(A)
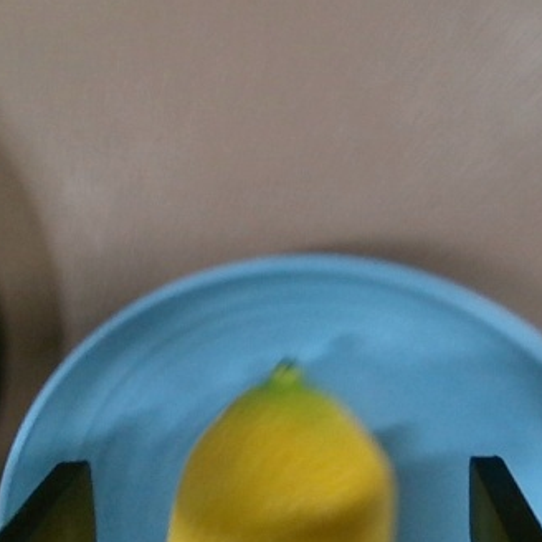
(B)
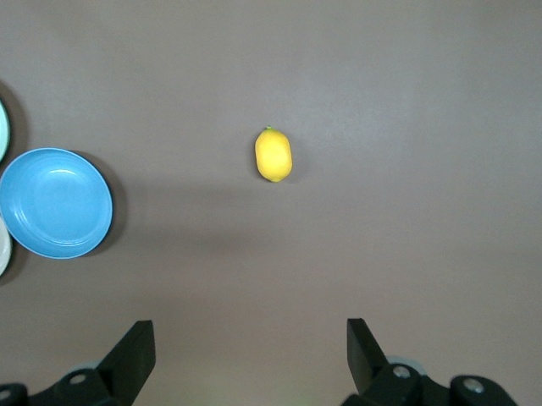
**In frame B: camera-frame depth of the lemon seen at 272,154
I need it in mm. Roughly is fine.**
529 mm

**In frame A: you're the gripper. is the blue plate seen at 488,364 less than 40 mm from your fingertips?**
nope

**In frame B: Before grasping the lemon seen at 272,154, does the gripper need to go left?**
nope

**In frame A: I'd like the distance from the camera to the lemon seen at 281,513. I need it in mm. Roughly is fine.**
156 mm

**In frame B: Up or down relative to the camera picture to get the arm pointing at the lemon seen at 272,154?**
up

